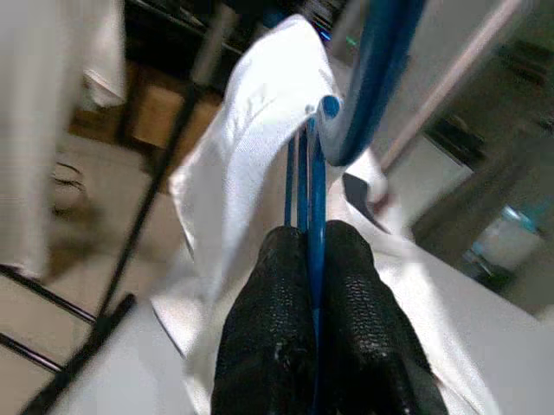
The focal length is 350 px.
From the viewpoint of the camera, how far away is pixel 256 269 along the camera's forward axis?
0.076m

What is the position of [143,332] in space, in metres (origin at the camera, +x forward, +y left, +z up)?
(0.209, 0.081, -0.078)

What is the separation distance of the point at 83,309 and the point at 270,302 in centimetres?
100.0

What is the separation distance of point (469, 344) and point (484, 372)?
0.106ft

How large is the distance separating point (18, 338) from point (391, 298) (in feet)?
3.284

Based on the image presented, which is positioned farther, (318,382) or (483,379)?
(483,379)

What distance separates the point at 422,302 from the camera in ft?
1.327

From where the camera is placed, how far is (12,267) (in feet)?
2.813

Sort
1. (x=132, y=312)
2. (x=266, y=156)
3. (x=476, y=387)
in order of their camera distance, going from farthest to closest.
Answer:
(x=476, y=387) > (x=132, y=312) > (x=266, y=156)

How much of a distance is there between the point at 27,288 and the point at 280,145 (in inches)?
39.63

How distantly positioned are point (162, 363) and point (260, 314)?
168 millimetres

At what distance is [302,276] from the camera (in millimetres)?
71

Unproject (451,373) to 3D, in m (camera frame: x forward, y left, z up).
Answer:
(0.330, -0.165, -0.163)

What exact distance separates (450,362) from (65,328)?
87.8cm

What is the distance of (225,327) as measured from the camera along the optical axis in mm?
67

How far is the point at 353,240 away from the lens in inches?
3.24

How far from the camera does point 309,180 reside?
0.318 ft

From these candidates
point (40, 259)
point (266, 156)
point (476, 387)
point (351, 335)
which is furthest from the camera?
point (40, 259)

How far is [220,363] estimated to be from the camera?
0.062 meters

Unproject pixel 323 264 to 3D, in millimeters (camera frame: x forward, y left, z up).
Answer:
(78, -10, -14)

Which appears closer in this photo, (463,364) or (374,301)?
(374,301)

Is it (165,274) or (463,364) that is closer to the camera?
(165,274)

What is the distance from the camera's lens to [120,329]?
203 millimetres
